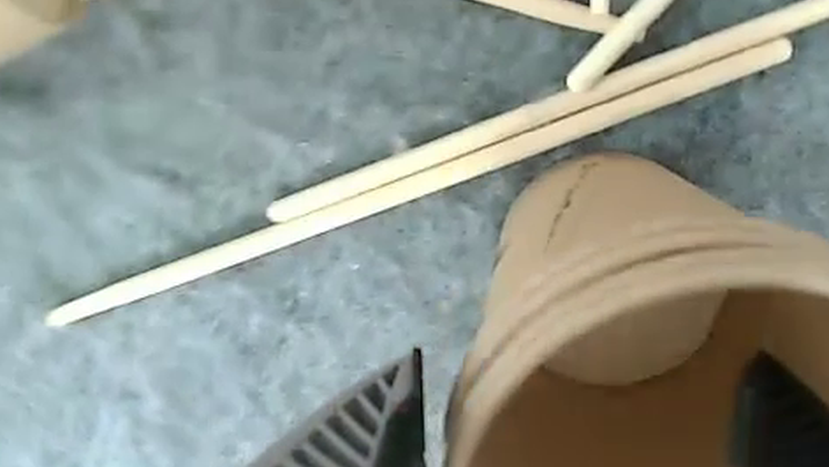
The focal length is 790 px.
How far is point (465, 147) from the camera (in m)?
0.188
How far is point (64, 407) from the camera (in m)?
0.220
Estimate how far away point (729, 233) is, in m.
0.108
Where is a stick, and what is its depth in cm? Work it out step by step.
Location: (227, 254)
Opposite edges: (46, 321), (791, 48)
Size in the image = √((791 - 46)² + (321 - 48)²) = 793 px
True size ≈ 19.6 cm
Distance from the camera = focal length · true size / size in the image = 790 · 19.6 / 793 = 19.5 cm
